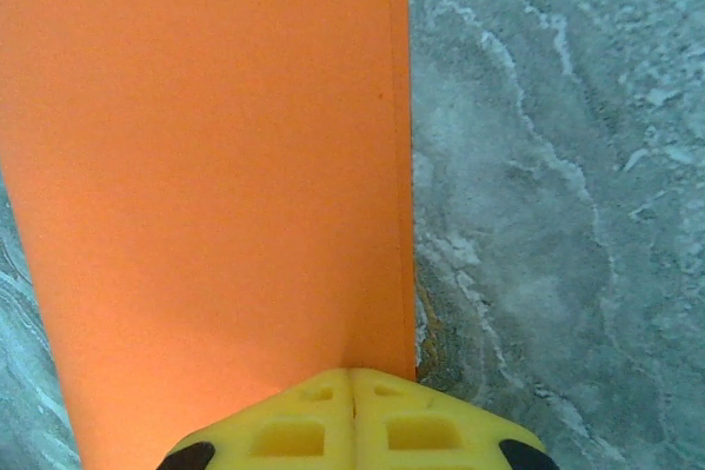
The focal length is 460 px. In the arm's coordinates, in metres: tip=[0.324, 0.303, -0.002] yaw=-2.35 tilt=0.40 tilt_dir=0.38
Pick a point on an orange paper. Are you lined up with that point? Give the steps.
Orange paper: pixel (211, 170)
Going straight down, the gripper lands at: (358, 391)
Offset right in the picture ≈ -0.028 m
Offset up in the picture ≈ 0.045 m
Picture right, in the arm's axes = (cos(yaw), sin(yaw)) = (cos(-2.35), sin(-2.35)) = (-0.703, -0.711)
Picture up, in the arm's axes = (-sin(yaw), cos(yaw)) = (0.711, -0.703)
Move = offset right × picture right + offset up × picture up = -0.028 × (-0.703, -0.711) + 0.045 × (0.711, -0.703) = (0.052, -0.012) m
New position = tip + move = (0.324, 0.303) + (0.052, -0.012) = (0.376, 0.291) m
Distance to move = √(0.052² + (-0.012)²) = 0.053 m
Lined up (within 0.02 m)? 0.053 ≥ 0.02, so no
